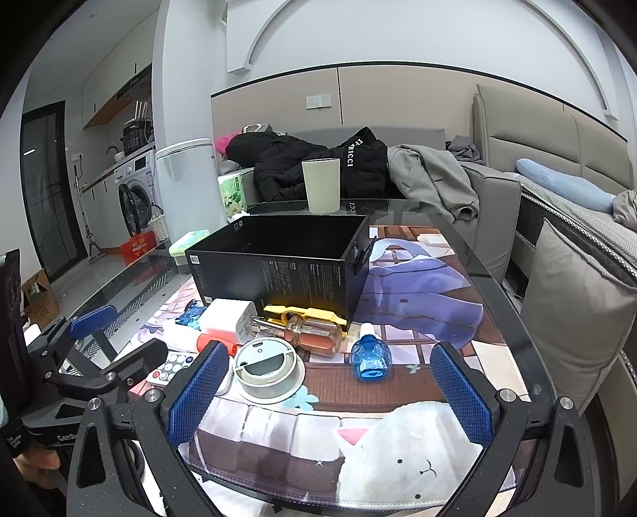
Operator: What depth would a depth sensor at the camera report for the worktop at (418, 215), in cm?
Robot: About 51.5cm
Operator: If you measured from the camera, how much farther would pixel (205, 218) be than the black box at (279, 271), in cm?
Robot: About 25.3cm
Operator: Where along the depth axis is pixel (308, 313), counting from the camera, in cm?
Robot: About 20.1cm
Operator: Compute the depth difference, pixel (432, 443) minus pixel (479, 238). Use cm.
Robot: About -71.7cm
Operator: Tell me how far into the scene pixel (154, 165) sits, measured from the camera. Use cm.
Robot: About 118.0cm
